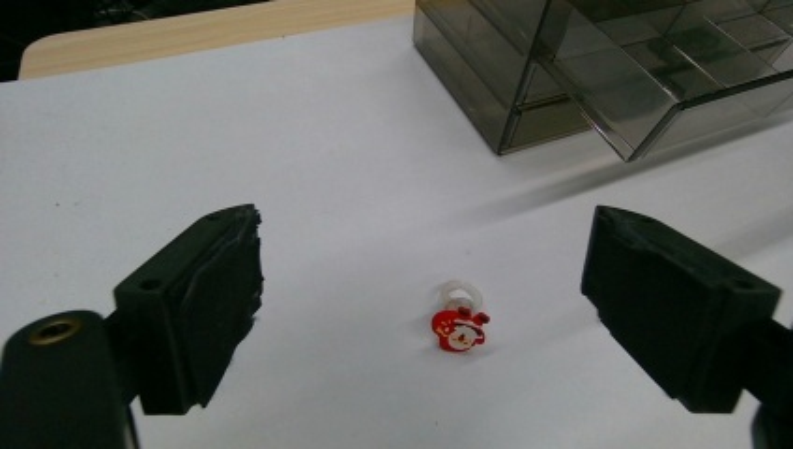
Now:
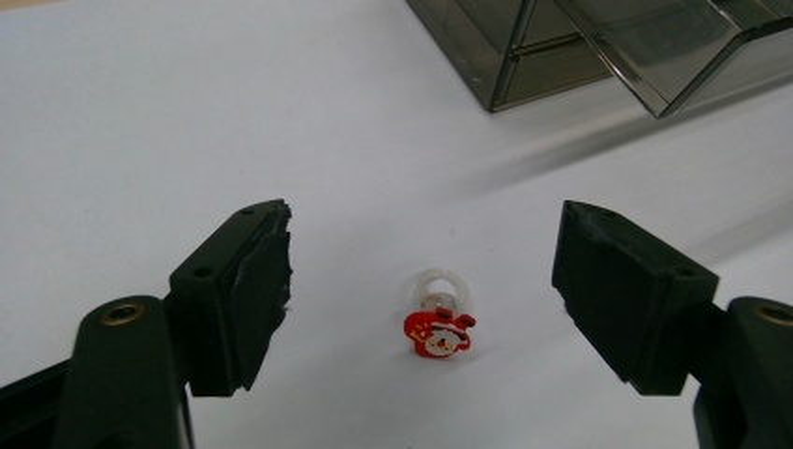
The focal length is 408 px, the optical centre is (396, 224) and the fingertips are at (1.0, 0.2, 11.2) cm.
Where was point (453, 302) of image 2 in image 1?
[471, 305]
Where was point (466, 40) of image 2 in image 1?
[476, 94]
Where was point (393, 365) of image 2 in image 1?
[419, 359]
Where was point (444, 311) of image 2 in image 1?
[464, 309]
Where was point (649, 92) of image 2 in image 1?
[620, 142]
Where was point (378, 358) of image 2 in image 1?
[408, 351]
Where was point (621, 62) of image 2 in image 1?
[599, 118]
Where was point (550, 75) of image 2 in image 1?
[547, 125]
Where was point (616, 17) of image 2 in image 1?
[593, 83]
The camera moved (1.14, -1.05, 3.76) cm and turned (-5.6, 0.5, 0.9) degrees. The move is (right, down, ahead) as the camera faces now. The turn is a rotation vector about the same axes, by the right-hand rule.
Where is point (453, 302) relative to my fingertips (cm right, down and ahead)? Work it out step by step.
In image 1: (471, 305)
Lens distortion: small
Without the rotation = (471, 305) rotated by (5.6, -0.5, -0.9) degrees = (467, 263)
Disparity in y = 263 − 302 = -39 px
Pixels from centre = 263 − 224 = 39 px
Depth = (focal length × move down − pixels from centre × move ahead) ÷ disparity = (408 × (-1.05) − 39 × 3.76) ÷ (-39) = (-428.4 − 146.64) ÷ (-39) = -575.04 ÷ (-39) = 14.7 cm
Right of the camera = (x − centre x) × depth ÷ focal length = (453 − 396) × 14.7 ÷ 408 = 2.1 cm
Down from the camera = (y − centre y) × depth ÷ focal length = (302 − 224) × 14.7 ÷ 408 = 2.8 cm
From the fingertips = (right, down, depth) − fingertips = (2.1, 2.8, 14.7) − (1.0, 0.2, 11.2) = (1.1, 2.6, 3.5) cm
Between the fingers? no
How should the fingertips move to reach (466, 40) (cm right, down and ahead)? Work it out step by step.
In image 1: (476, 94)
Lens distortion: small, but the point shifts too little to triangulate reliably
Estimated depth ≈ 20.7 cm
Right of the camera = (x − centre x) × depth ÷ focal length = (466 − 396) × 20.7 ÷ 408 = 3.6 cm
Down from the camera = (y − centre y) × depth ÷ focal length = (40 − 224) × 20.7 ÷ 408 = -9.3 cm
From the fingertips = (right, down, depth) − fingertips = (3.6, -9.3, 20.7) − (1.0, 0.2, 11.2) = (2.6, -9.5, 9.5) cm
Between the fingers? no
